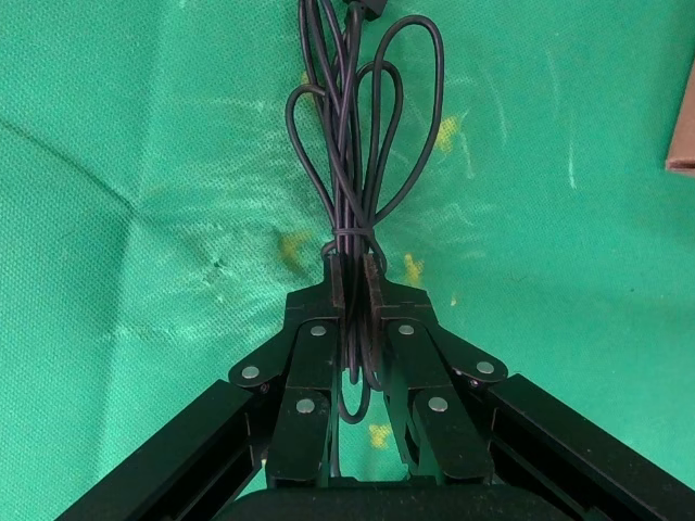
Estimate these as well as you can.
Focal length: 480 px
From the lens, the point at (551, 142) is about 219 mm away.
The point at (348, 502) lies at a distance from the point at (639, 248) of about 245 mm.
The estimated depth of the point at (244, 74) from the camera is 163 mm.
